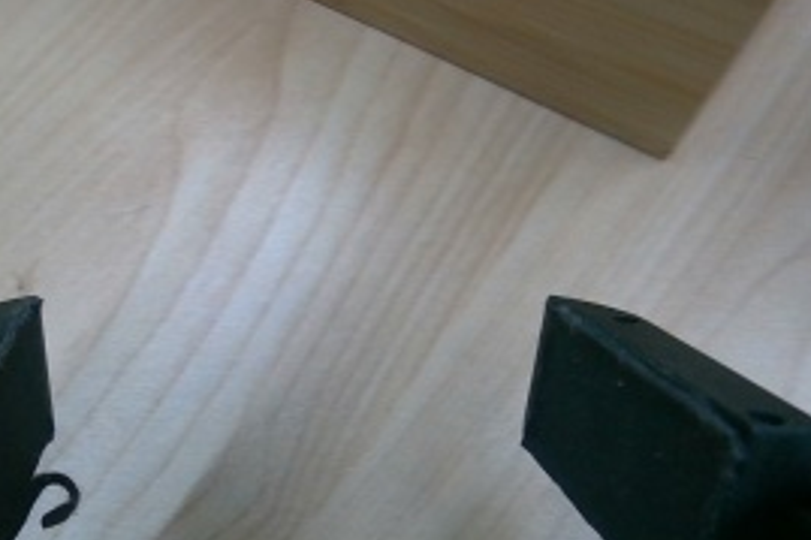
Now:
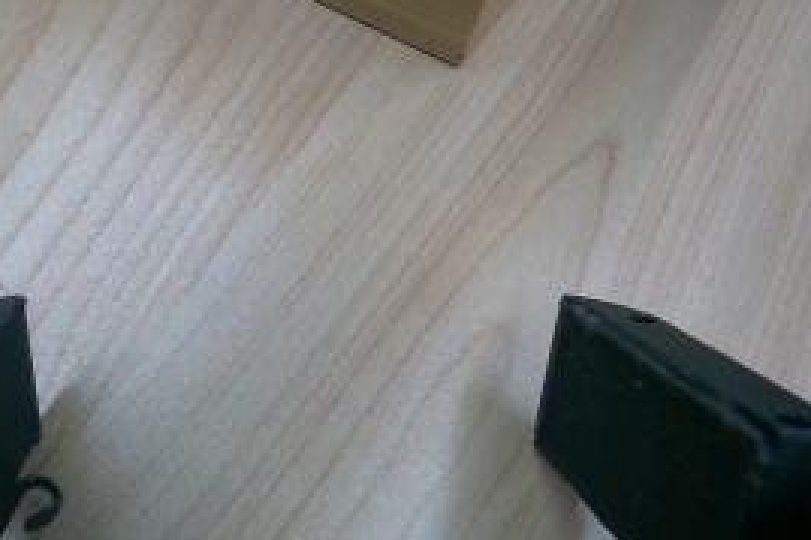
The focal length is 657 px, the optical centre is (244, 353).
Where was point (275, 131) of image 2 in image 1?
[482, 229]
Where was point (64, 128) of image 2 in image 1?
[290, 227]
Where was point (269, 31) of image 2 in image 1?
[473, 126]
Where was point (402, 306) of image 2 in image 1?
hidden
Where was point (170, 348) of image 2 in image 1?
[393, 438]
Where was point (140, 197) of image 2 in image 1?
[360, 295]
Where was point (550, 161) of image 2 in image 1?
[761, 259]
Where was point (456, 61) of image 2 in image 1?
[662, 153]
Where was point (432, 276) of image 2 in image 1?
hidden
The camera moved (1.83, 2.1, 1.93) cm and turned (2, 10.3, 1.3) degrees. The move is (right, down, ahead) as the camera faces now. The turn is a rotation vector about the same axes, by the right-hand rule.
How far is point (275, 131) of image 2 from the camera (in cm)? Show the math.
Match in image 1: (482, 229)
Lens distortion: small
With the camera's turn undone = (482, 229) rotated by (-2, -10.3, -1.3) degrees = (352, 254)
Disparity in y = 254 - 131 = 123 px
Pixels from centre = 254 - 353 = -99 px
Depth = (focal length · move down - pixels from centre · move ahead) / disparity = (657 · 2.1 - (-99) · 1.93) / 123 = (1379.7 - (-191.07)) / 123 = 1570.77 / 123 = 12.8 cm
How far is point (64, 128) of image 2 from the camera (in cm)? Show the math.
Match in image 1: (290, 227)
Lens distortion: small
With the camera's turn undone = (290, 227) rotated by (-2, -10.3, -1.3) degrees = (169, 251)
Disparity in y = 251 - 128 = 123 px
Pixels from centre = 251 - 353 = -102 px
Depth = (focal length · move down - pixels from centre · move ahead) / disparity = (657 · 2.1 - (-102) · 1.93) / 123 = (1379.7 - (-196.86)) / 123 = 1576.56 / 123 = 12.8 cm
